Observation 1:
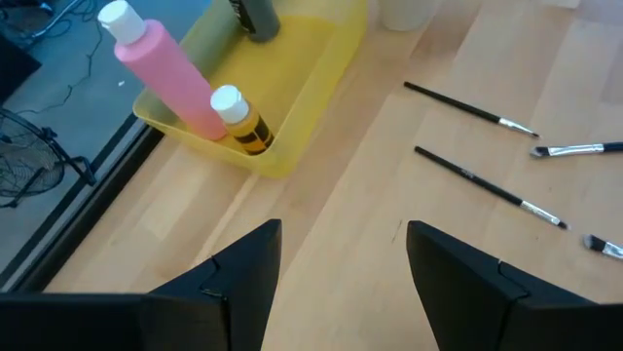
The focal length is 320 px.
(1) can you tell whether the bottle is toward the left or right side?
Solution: left
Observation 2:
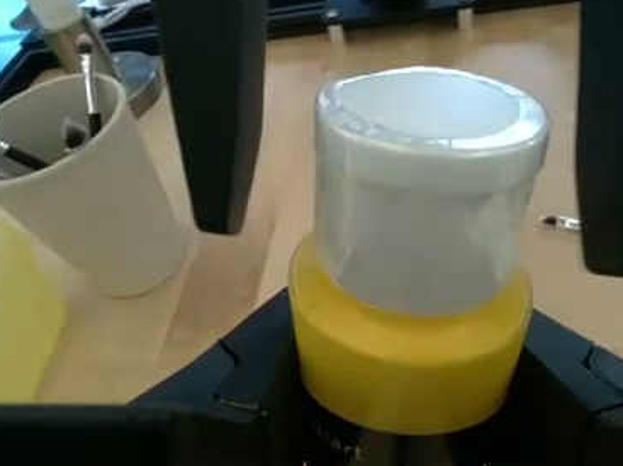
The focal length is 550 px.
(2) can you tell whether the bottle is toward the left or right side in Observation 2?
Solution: right
